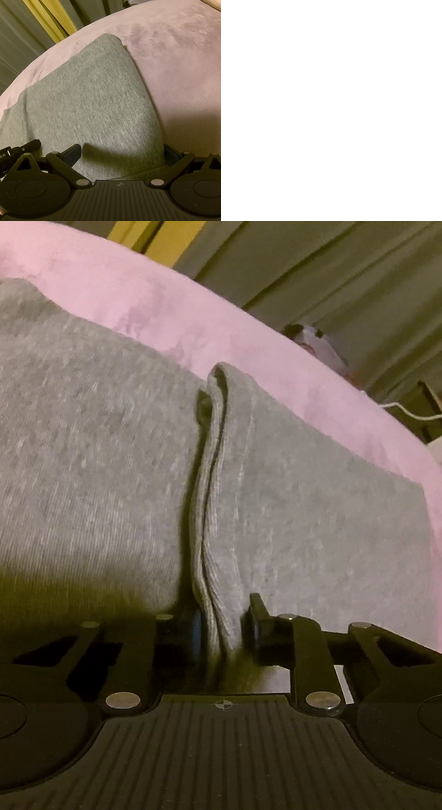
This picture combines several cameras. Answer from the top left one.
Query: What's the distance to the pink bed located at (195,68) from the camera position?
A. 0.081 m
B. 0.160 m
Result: B
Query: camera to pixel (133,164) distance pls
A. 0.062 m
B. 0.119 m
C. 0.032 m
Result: B
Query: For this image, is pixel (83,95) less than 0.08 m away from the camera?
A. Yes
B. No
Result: B
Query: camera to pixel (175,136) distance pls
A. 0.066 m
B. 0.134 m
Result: B
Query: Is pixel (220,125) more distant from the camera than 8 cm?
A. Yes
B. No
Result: A
